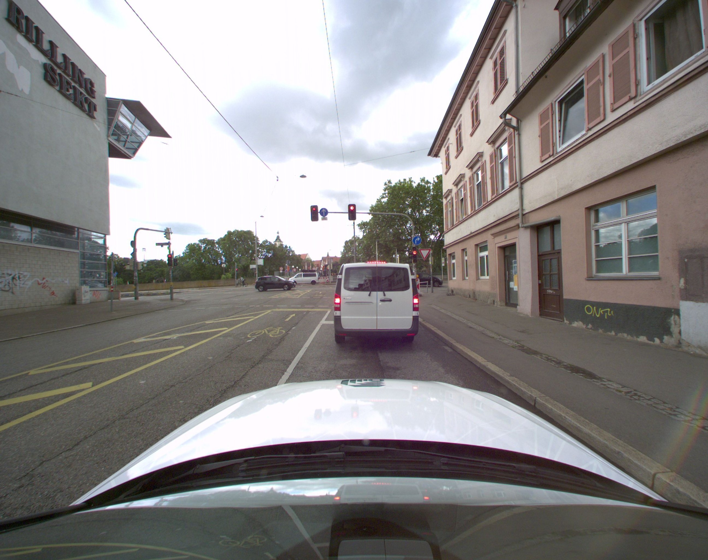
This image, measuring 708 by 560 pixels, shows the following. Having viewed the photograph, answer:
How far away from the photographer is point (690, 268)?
15.4 feet

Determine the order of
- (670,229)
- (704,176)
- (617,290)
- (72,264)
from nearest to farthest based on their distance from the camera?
(704,176), (670,229), (617,290), (72,264)

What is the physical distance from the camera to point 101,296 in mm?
18766

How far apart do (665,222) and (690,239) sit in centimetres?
54

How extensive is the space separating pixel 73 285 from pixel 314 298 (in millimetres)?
14871

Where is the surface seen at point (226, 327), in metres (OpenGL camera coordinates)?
(-4.11, -1.49, -8.20)

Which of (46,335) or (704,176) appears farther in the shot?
(46,335)

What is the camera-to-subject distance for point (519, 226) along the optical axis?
9437 millimetres

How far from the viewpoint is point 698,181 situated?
453 cm

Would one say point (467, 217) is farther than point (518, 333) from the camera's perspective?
Yes

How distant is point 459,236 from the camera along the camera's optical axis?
638 inches

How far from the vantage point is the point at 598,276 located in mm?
6665

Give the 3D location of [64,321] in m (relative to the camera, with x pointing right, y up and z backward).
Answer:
(-12.13, -1.74, -10.92)

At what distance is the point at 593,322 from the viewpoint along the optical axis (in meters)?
6.63

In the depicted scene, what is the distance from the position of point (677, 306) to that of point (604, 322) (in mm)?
1564

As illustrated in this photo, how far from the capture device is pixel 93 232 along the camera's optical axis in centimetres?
1681

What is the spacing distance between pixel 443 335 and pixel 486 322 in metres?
2.52

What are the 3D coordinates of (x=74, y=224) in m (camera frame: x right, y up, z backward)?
(-16.43, 3.10, -15.31)

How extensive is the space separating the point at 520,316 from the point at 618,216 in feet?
13.0

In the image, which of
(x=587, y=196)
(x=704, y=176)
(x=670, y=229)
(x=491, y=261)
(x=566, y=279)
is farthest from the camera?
(x=491, y=261)

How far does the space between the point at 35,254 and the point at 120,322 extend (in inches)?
365

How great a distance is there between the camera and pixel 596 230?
22.4 ft

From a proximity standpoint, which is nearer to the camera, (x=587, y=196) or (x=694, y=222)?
(x=694, y=222)
